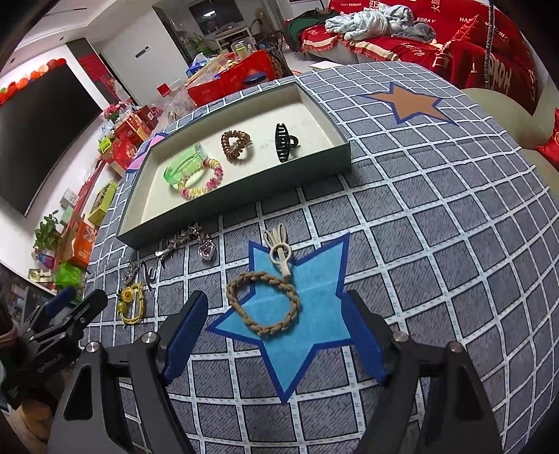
Relative to the camera, is point 332,281 nearer than point 406,90?
yes
How far into the scene is point 424,143, counting from the camera? Report lengths in mm.
188
120 mm — is point 279,135 closer than that to the camera?
no
What's the distance from my viewpoint to point 265,53? Report lengths in mm.
599
Is the separation between point 393,220 and the camera under 80 mm?
no
How far is point 279,135 located from point 289,127? Report lengths in mm.
61
